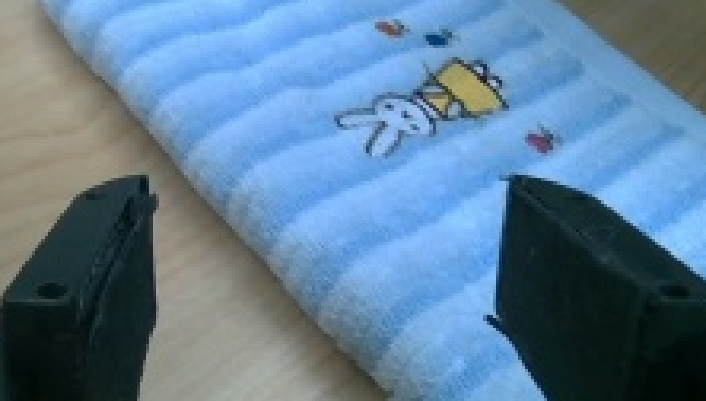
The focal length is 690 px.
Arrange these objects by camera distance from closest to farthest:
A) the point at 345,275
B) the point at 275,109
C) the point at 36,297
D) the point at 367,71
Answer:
1. the point at 36,297
2. the point at 345,275
3. the point at 275,109
4. the point at 367,71

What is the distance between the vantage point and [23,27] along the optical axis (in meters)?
0.227

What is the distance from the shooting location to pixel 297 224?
0.564ft

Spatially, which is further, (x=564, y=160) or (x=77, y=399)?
(x=564, y=160)

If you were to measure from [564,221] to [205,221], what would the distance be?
0.398ft

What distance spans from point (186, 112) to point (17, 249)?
0.059 metres

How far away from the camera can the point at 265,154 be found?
0.596 ft

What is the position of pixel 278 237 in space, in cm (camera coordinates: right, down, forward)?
(-1.9, 0.9, 17.1)

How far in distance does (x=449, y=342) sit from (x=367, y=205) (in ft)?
0.133

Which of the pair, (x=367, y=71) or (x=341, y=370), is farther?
(x=367, y=71)

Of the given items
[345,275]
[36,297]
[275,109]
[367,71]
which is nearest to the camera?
[36,297]

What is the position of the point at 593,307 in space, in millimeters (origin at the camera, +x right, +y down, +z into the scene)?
(27, 12, 84)

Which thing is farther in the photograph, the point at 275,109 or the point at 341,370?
the point at 275,109

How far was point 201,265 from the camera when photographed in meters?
0.183

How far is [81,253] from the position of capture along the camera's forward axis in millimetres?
76

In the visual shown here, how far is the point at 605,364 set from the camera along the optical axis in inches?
3.22

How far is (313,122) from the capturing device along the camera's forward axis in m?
0.195

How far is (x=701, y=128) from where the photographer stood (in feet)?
0.735

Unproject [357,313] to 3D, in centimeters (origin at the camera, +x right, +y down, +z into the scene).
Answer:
(0.0, 2.6, 16.4)

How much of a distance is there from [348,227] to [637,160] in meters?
0.095

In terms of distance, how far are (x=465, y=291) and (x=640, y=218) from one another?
0.063 metres

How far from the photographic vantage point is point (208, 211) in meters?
0.194

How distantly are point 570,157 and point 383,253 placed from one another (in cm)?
7.4
